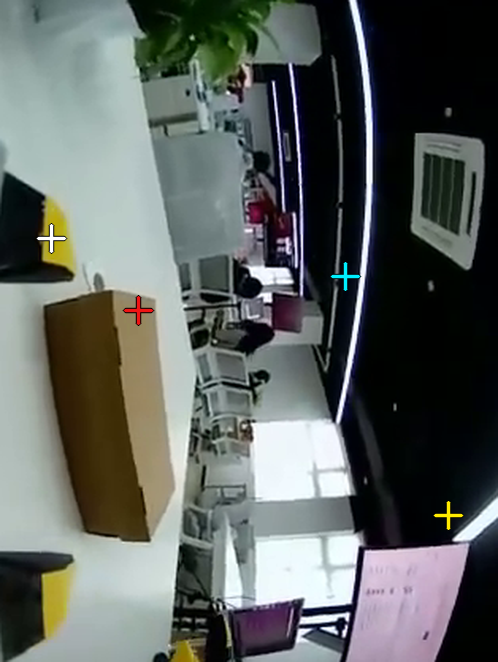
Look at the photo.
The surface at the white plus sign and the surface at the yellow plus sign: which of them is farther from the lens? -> The surface at the yellow plus sign
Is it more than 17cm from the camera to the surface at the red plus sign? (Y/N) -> Y
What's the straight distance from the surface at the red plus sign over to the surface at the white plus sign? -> 31.9cm
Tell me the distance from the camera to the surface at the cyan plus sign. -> 531.9cm
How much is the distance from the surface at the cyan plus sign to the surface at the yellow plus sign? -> 386.9cm
